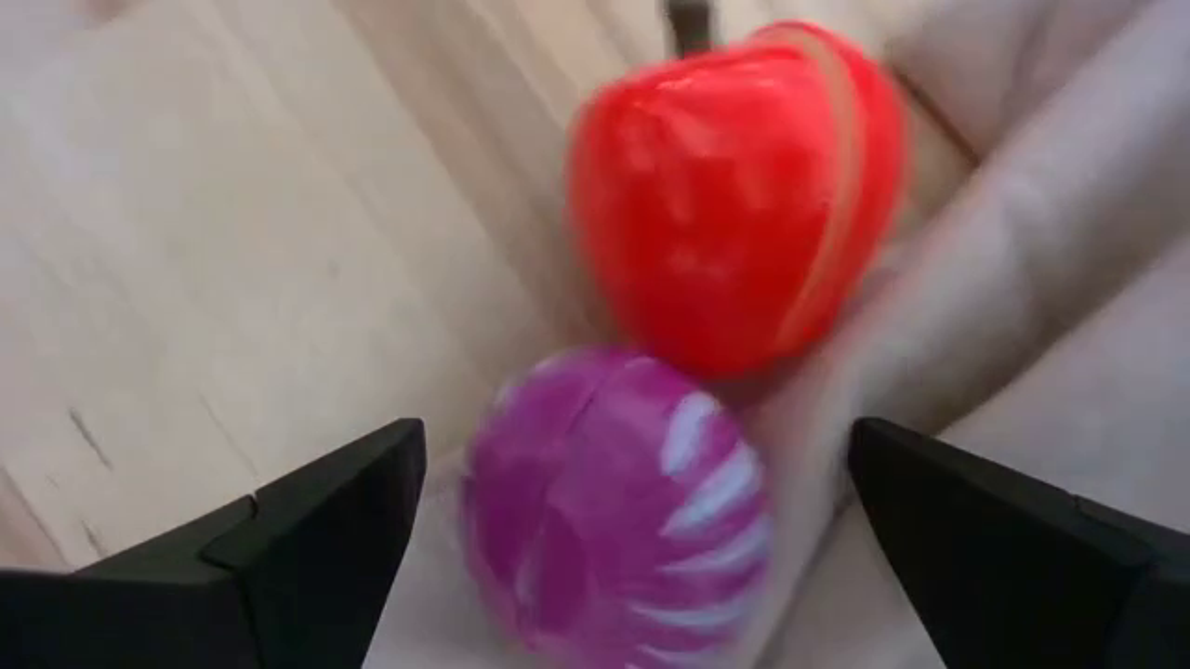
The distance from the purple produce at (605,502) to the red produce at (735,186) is 0.051 m.
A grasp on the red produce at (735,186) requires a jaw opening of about 0.055 m.
